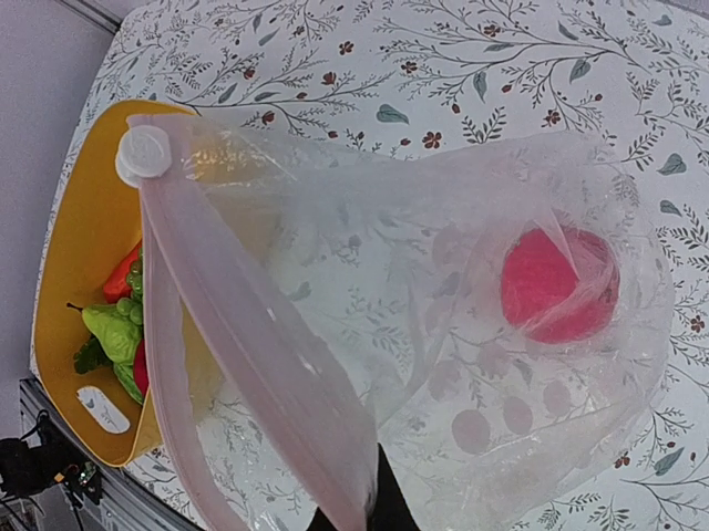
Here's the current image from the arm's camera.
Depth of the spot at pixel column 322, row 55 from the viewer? Around 0.351m.
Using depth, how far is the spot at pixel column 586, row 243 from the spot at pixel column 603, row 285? Close to 0.034m.
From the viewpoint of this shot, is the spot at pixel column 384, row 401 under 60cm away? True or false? true
